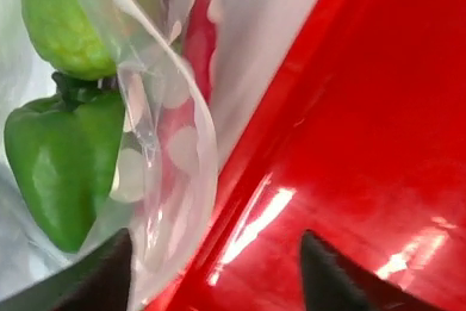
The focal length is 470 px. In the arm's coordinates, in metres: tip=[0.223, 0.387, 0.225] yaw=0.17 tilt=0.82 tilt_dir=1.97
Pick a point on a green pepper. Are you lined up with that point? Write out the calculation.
Green pepper: at (61, 137)
Going straight down, the gripper lands at: (282, 196)
Gap right in the picture ≈ -0.101 m
Gap up in the picture ≈ 0.041 m
Picture right, in the arm's axes = (cos(yaw), sin(yaw)) = (cos(0.17), sin(0.17)) = (0.986, 0.169)
Picture up, in the arm's axes = (-sin(yaw), cos(yaw)) = (-0.169, 0.986)
Move = gap right · picture right + gap up · picture up = -0.101 · (0.986, 0.169) + 0.041 · (-0.169, 0.986) = (-0.107, 0.023) m
Target = tip + move = (0.223, 0.387) + (-0.107, 0.023) = (0.116, 0.410) m
Length of the move = √((-0.107)² + 0.023²) = 0.109 m
Lined up (within 0.02 m)? 0.109 ≥ 0.02, so no
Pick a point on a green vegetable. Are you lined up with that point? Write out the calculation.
Green vegetable: at (63, 36)
Going straight down, the gripper lands at: (282, 196)
Gap right in the picture ≈ -0.098 m
Gap up in the picture ≈ 0.092 m
Picture right, in the arm's axes = (cos(yaw), sin(yaw)) = (cos(0.17), sin(0.17)) = (0.986, 0.169)
Picture up, in the arm's axes = (-sin(yaw), cos(yaw)) = (-0.169, 0.986)
Move = gap right · picture right + gap up · picture up = -0.098 · (0.986, 0.169) + 0.092 · (-0.169, 0.986) = (-0.112, 0.074) m
Target = tip + move = (0.223, 0.387) + (-0.112, 0.074) = (0.111, 0.461) m
Length of the move = √((-0.112)² + 0.074²) = 0.134 m
Lined up (within 0.02 m)? 0.134 ≥ 0.02, so no
